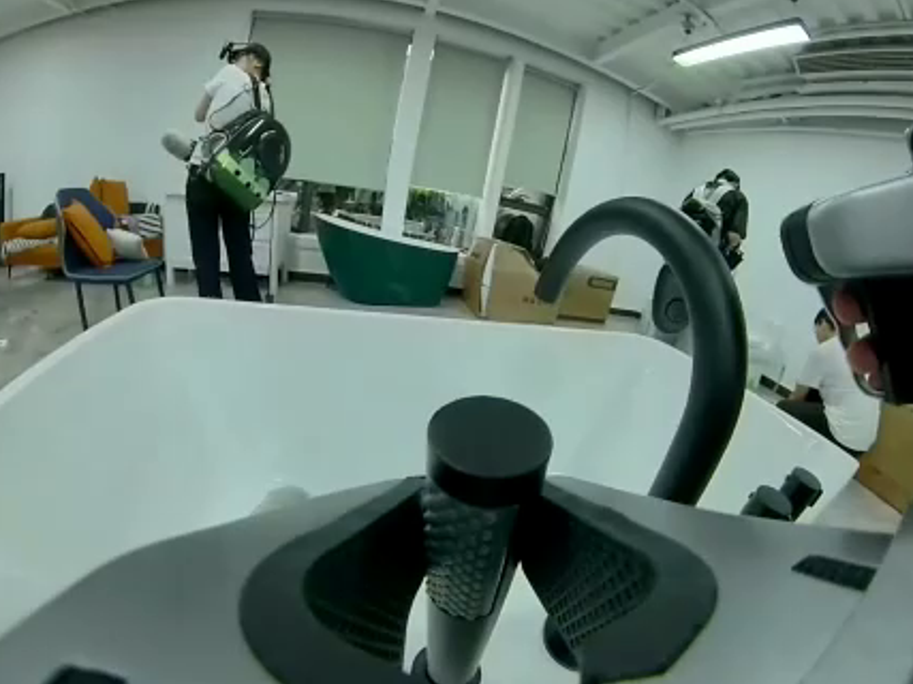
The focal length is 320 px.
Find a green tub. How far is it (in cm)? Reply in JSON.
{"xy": [377, 270], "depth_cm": 228.7}
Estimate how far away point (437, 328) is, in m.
0.81
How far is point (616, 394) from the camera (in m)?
0.96
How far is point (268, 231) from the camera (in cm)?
214.5
